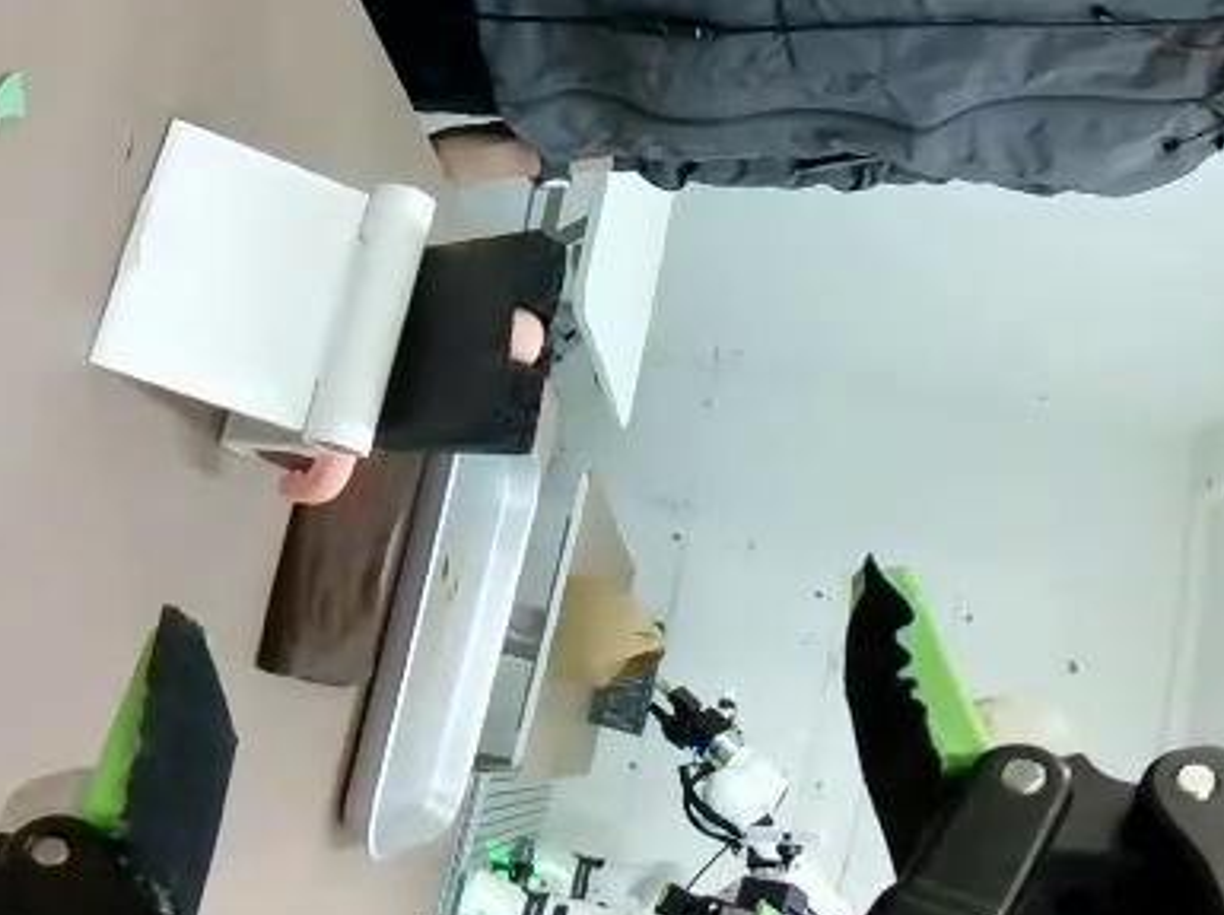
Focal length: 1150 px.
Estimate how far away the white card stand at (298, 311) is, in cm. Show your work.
Real size ≈ 11.3 cm
Endpoints: (121, 260), (399, 340)
Size in the image = √((399 - 121)² + (340 - 260)²) = 289 px
Distance from the camera = focal length · real size / size in the image = 1150 · 11.3 / 289 = 45.0 cm
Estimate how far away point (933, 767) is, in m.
0.098
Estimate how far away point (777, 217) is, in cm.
396.0
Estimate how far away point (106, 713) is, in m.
0.459
